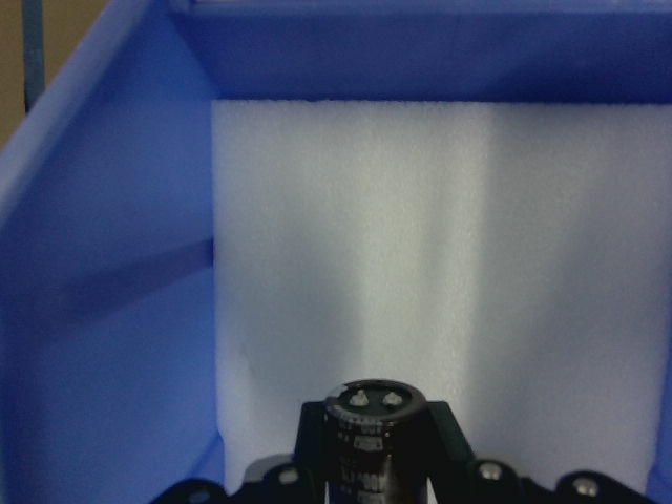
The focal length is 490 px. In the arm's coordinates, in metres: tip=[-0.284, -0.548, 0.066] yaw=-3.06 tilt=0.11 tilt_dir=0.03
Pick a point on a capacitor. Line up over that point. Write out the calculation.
Capacitor: at (374, 417)
Where the gripper would land: (375, 431)
Gap right in the picture ≈ 0.000 m
Gap up in the picture ≈ 0.018 m
Picture right, in the arm's axes = (cos(yaw), sin(yaw)) = (cos(-3.06), sin(-3.06)) = (-0.997, -0.082)
Picture up, in the arm's axes = (-sin(yaw), cos(yaw)) = (0.082, -0.997)
Move = gap right × picture right + gap up × picture up = 0.000 × (-0.997, -0.082) + 0.018 × (0.082, -0.997) = (0.001, -0.018) m
Goal = tip + move = (-0.284, -0.548) + (0.001, -0.018) = (-0.283, -0.566) m
Length of the move = √(0.001² + (-0.018)²) = 0.018 m
Lined up before moving (within 0.02 m)? 0.018 < 0.02, so yes
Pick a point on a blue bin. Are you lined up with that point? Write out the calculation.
Blue bin: at (108, 296)
Where the gripper would land: (375, 431)
Gap right in the picture ≈ -0.073 m
Gap up in the picture ≈ 0.050 m
Picture right, in the arm's axes = (cos(yaw), sin(yaw)) = (cos(-3.06), sin(-3.06)) = (-0.997, -0.082)
Picture up, in the arm's axes = (-sin(yaw), cos(yaw)) = (0.082, -0.997)
Move = gap right × picture right + gap up × picture up = -0.073 × (-0.997, -0.082) + 0.050 × (0.082, -0.997) = (0.077, -0.044) m
Goal = tip + move = (-0.284, -0.548) + (0.077, -0.044) = (-0.207, -0.592) m
Length of the move = √(0.077² + (-0.044)²) = 0.089 m
Lined up (within 0.02 m)? 0.089 ≥ 0.02, so no
